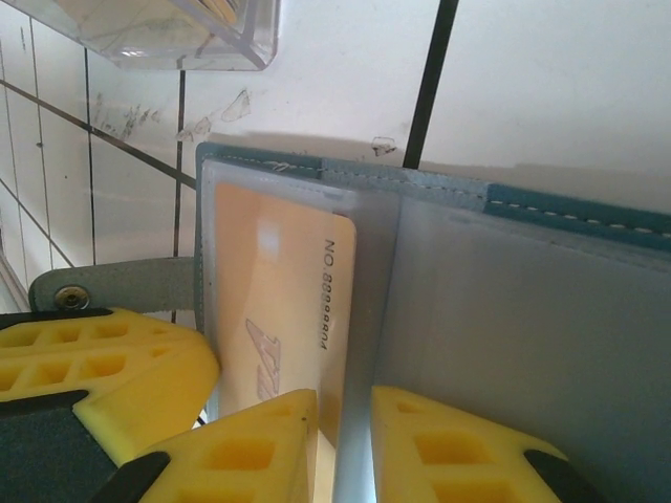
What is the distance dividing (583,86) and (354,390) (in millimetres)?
70

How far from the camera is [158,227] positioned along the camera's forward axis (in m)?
0.176

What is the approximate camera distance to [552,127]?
0.067 meters

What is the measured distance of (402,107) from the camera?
0.280 ft

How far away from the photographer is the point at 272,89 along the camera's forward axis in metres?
0.112

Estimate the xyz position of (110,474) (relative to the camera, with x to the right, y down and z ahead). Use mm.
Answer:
(-55, 54, 101)

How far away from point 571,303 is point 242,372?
0.087m

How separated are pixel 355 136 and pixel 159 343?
8.1 cm

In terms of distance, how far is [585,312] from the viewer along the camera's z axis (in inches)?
2.66

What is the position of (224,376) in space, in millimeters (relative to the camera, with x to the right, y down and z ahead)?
(-35, 38, 129)

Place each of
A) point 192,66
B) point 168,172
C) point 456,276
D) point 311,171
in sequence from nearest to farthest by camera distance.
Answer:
point 456,276 < point 311,171 < point 192,66 < point 168,172

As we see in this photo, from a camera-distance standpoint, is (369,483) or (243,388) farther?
(243,388)

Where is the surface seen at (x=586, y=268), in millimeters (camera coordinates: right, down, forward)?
(41, 2, 66)

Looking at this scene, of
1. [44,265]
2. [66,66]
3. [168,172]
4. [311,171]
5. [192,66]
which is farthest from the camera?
[44,265]

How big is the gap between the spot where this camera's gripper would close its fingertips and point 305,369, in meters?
0.012

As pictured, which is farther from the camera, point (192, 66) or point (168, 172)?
point (168, 172)

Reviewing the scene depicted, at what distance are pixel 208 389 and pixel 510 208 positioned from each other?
3.89 inches

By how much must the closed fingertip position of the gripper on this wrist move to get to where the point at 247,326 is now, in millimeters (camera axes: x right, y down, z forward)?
(-26, -15, 20)

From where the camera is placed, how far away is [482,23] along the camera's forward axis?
0.235ft

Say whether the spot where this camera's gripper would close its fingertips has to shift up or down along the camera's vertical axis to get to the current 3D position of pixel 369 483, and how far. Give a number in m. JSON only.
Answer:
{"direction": "down", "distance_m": 0.019}

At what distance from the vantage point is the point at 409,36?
8.2cm

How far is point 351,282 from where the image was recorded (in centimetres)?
8.1

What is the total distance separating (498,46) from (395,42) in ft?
0.073

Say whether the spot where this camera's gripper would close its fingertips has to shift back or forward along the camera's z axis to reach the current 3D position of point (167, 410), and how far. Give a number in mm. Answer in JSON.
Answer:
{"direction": "forward", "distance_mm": 18}

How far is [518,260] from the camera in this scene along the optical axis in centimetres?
7.3

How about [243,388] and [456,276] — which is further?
[243,388]
